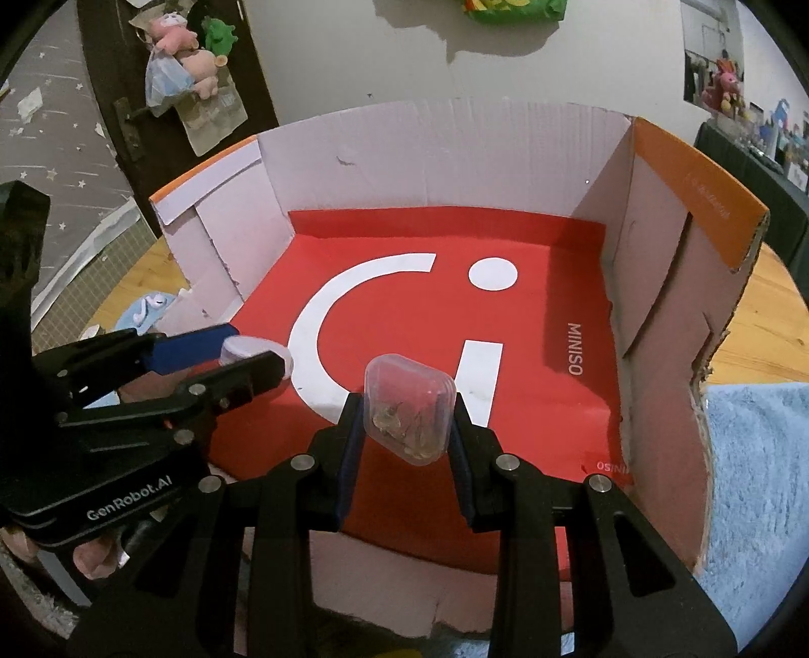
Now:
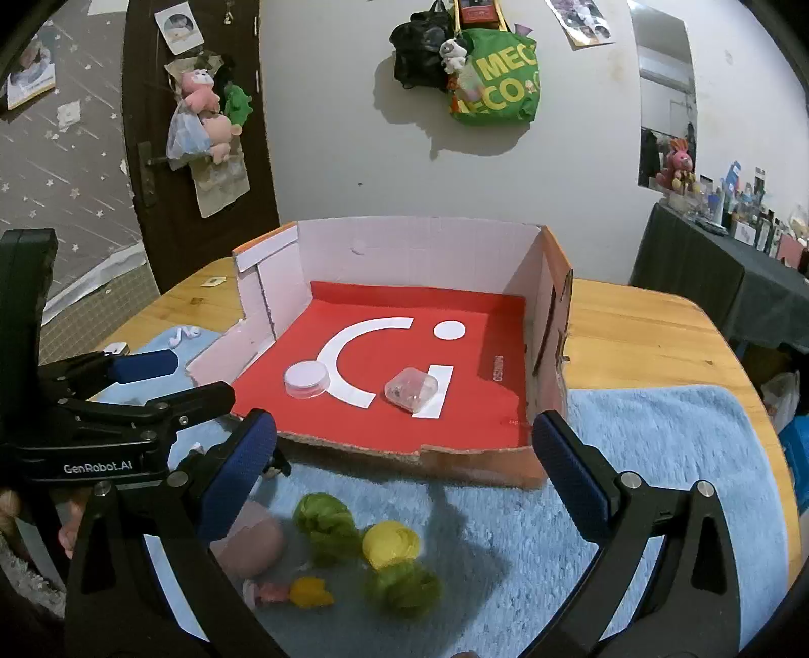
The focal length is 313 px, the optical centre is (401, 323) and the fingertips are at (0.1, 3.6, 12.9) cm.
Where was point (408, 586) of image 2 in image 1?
out of view
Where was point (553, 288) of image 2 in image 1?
[686, 223]
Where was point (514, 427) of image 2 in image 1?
[606, 477]
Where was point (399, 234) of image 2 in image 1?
[405, 129]
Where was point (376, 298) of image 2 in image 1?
[382, 227]
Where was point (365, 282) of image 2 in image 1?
[364, 204]
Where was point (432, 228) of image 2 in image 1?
[457, 117]
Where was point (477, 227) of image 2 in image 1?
[530, 112]
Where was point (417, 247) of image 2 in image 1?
[436, 147]
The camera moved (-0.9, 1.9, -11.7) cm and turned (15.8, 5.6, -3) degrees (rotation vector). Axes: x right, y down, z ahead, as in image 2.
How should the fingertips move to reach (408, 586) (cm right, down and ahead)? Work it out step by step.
In image 1: out of view, so can't triangulate
Depth: about 10.9 cm
Right of the camera: about 0.3 cm
Down from the camera: about 12.5 cm
From the fingertips = (right, down, depth) - fingertips = (0.3, 12.5, 10.9) - (0.1, 3.6, 12.9) = (0.2, 8.9, -2.0) cm
If I closed now, would that point be between the fingertips? no
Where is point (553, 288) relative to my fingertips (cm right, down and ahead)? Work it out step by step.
In image 1: (686, 223)
Lens distortion: too large to triangulate
Depth: about 21.9 cm
Right of the camera: about 11.7 cm
Down from the camera: about -2.7 cm
From the fingertips = (right, down, depth) - fingertips = (11.7, -2.7, 21.9) - (0.1, 3.6, 12.9) = (11.6, -6.3, 9.0) cm
If I closed now, would that point be between the fingertips? no
